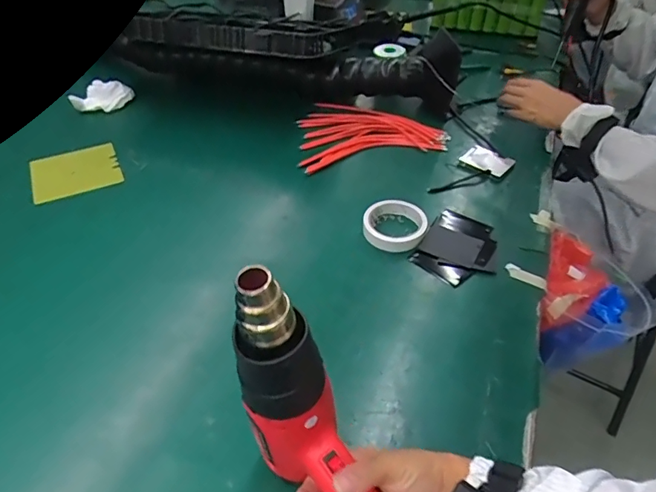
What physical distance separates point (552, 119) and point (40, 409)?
0.808 m

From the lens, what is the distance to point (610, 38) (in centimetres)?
79.1

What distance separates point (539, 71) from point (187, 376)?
32.83 inches

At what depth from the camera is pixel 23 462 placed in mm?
478

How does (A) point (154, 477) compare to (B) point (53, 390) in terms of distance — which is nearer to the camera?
(A) point (154, 477)

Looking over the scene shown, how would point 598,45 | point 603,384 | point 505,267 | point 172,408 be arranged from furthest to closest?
1. point 603,384
2. point 598,45
3. point 505,267
4. point 172,408

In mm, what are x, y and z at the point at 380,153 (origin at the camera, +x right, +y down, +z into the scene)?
(90, -158, 812)

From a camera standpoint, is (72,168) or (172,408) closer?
(172,408)

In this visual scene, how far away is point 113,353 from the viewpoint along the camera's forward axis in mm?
568

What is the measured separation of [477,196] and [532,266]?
147 mm

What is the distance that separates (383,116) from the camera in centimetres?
85.9

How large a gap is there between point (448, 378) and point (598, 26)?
0.644 m

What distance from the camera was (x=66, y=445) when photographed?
19.15 inches

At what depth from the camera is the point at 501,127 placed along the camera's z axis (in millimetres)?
828

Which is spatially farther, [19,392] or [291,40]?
[291,40]

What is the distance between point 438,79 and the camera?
0.832 meters

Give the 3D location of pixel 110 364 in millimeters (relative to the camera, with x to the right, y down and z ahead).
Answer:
(-252, 138, 555)

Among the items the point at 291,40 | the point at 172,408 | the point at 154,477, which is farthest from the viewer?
the point at 291,40

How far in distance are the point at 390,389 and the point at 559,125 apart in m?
0.520

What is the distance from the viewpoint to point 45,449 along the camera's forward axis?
0.485 metres

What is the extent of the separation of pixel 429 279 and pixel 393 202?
5.34 inches

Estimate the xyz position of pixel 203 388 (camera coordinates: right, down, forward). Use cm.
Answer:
(-13.8, 15.8, 52.9)

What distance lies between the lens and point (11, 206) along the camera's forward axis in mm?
755
